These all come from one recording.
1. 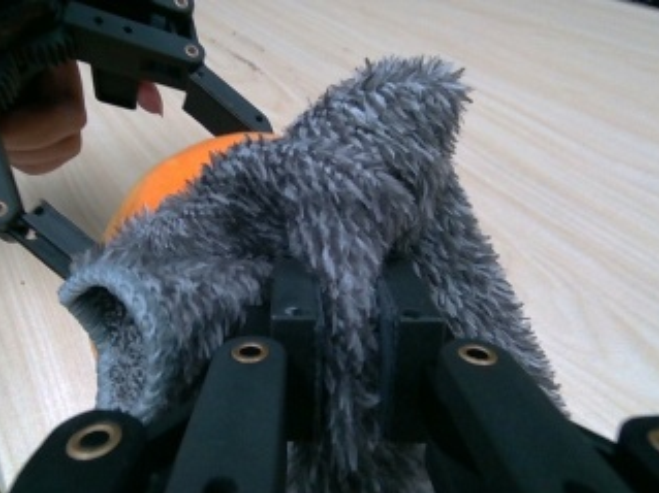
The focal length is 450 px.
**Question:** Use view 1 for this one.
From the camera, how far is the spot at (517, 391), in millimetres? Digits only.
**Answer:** 62

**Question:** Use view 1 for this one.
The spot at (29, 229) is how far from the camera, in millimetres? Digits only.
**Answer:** 135

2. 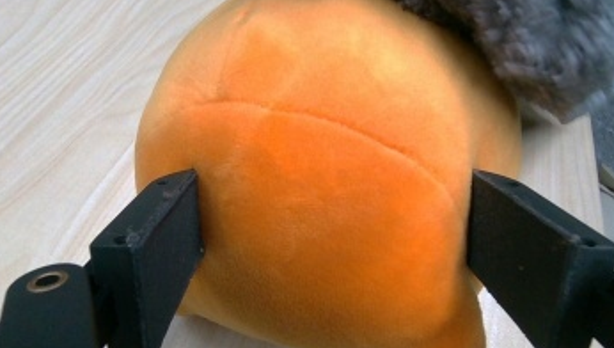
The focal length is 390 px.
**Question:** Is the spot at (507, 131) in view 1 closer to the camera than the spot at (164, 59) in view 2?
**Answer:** nope

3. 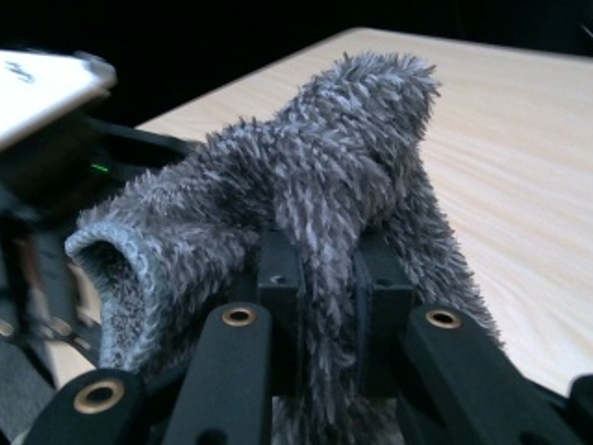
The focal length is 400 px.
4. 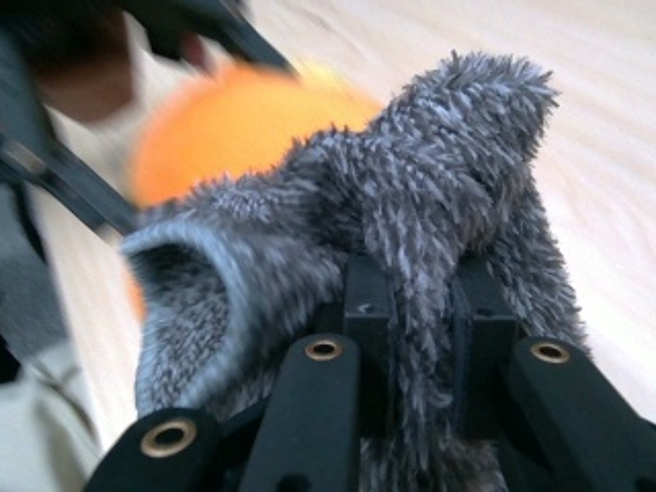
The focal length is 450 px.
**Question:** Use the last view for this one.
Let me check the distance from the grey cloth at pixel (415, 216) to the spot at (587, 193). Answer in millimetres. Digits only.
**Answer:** 181

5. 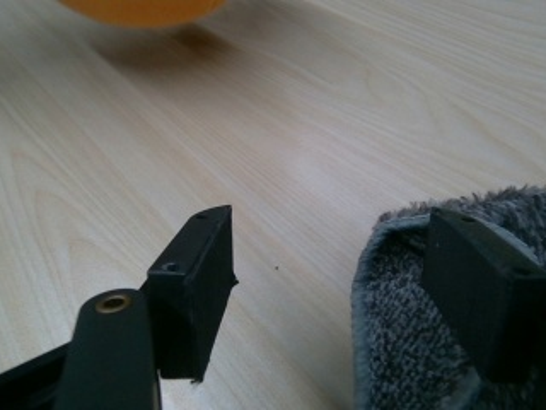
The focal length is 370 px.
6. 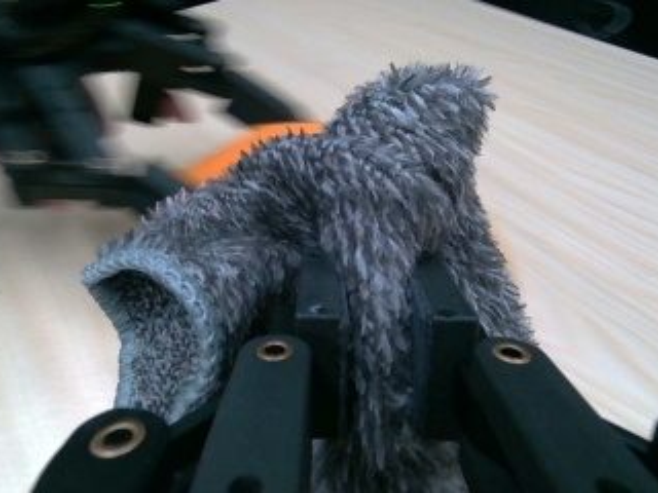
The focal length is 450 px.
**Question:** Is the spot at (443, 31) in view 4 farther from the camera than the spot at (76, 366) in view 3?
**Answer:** yep

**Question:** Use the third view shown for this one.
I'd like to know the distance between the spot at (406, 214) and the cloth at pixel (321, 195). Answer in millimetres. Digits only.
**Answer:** 26

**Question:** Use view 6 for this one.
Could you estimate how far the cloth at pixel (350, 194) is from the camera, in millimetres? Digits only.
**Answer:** 79

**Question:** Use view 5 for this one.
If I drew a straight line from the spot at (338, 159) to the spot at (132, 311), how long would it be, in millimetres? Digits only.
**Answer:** 135

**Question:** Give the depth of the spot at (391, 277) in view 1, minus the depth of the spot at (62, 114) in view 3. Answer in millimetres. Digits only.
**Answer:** -75

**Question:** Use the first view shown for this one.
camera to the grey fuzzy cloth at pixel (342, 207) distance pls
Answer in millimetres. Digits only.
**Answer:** 84

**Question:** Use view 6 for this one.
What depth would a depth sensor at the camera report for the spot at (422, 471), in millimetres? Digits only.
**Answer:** 78

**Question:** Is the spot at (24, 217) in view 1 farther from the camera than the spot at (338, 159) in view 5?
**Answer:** nope

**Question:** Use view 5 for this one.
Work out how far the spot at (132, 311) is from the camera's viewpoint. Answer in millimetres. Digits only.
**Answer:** 66

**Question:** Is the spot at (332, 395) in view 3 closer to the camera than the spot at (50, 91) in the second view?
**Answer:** yep

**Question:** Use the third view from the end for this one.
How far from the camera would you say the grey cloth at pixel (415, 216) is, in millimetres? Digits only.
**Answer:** 82

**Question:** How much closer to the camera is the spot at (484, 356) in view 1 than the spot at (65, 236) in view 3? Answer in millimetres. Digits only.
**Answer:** 104

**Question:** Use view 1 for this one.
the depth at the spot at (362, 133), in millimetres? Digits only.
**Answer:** 87

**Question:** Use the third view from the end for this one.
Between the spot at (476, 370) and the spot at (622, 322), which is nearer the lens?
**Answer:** spot at (476, 370)

